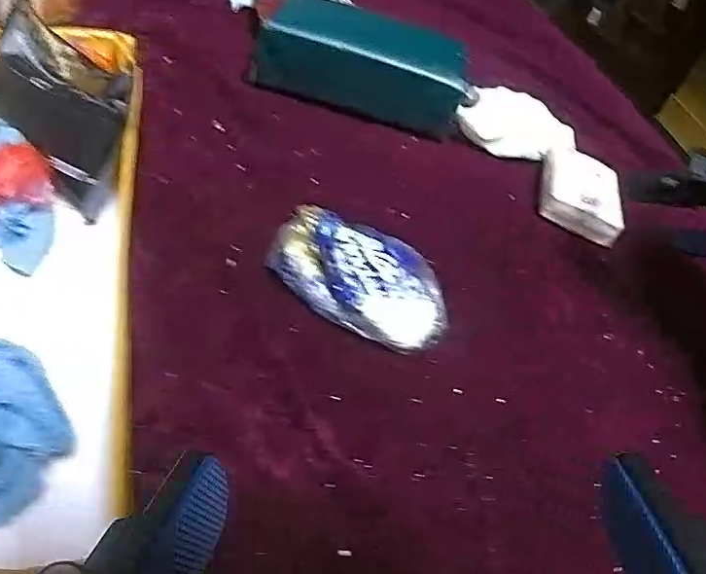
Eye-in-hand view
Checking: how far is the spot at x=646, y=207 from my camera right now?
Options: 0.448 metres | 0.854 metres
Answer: 0.448 metres
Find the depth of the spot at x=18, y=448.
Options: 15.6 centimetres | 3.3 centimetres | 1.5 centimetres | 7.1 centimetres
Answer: 15.6 centimetres
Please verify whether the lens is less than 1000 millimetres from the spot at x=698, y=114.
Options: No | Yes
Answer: No
